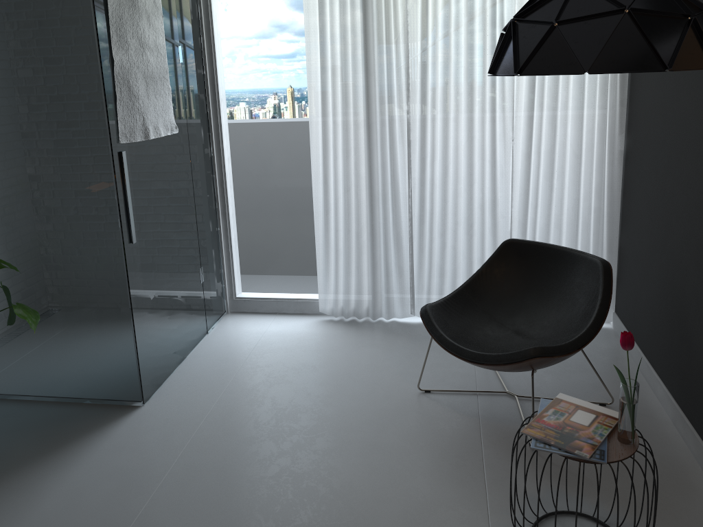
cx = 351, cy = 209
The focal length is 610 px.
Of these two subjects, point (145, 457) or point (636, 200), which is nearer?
point (145, 457)

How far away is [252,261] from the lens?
4137 mm

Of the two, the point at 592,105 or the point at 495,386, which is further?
the point at 592,105

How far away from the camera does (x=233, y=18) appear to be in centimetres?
378

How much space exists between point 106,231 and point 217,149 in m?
1.23

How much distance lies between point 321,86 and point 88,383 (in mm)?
2052

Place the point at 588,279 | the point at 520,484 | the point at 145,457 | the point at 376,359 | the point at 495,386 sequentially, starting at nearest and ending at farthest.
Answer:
1. the point at 520,484
2. the point at 145,457
3. the point at 588,279
4. the point at 495,386
5. the point at 376,359

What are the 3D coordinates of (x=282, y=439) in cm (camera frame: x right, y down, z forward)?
(-31, 103, 271)

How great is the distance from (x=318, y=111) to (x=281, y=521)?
2315 millimetres

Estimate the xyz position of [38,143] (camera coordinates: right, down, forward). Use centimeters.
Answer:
(-144, -31, 280)

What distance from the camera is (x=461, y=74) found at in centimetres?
356

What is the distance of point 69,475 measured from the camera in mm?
2519

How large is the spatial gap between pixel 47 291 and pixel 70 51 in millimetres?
1168

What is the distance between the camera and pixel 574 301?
2922mm

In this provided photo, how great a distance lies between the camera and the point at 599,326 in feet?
8.71

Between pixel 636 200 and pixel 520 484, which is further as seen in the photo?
pixel 636 200

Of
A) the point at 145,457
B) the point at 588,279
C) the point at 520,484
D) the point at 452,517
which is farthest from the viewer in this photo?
the point at 588,279

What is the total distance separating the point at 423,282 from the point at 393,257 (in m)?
0.25

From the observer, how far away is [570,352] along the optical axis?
254cm

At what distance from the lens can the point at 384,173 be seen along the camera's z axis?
12.2 ft

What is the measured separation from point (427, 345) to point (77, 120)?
2.23m

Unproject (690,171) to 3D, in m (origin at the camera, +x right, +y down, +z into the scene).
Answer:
(1.42, -0.16, 2.55)

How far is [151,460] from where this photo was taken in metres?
2.60
